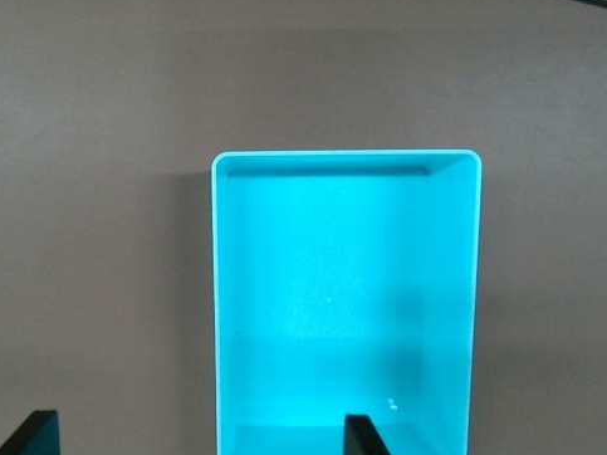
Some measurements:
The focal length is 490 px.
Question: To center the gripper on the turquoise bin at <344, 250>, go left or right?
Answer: right

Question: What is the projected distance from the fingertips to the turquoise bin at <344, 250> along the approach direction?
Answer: 380 millimeters

